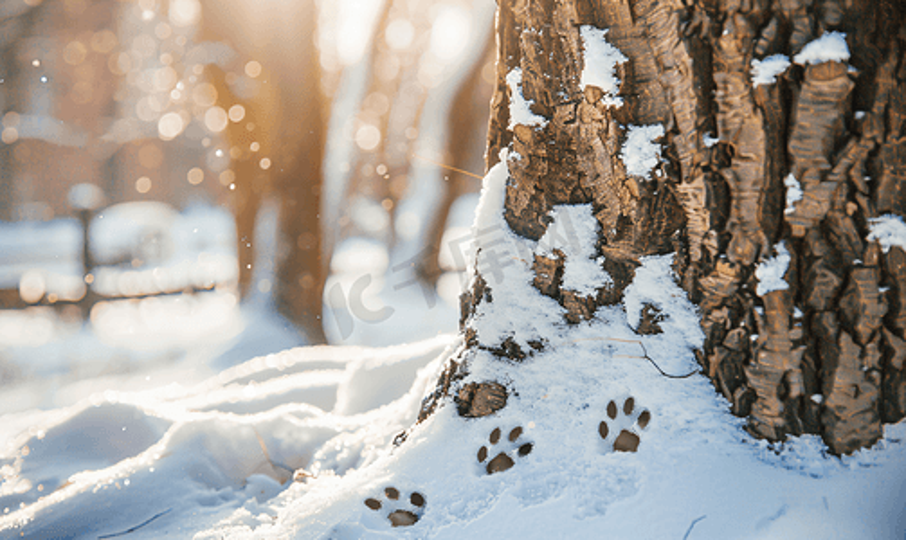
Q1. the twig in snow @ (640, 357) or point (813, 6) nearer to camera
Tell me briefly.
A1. Point (813, 6), by the look of it.

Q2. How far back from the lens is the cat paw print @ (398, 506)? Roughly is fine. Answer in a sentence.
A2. The cat paw print @ (398, 506) sits about 16 inches away.

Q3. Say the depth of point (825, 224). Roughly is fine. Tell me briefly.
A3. Looks like 13 inches.

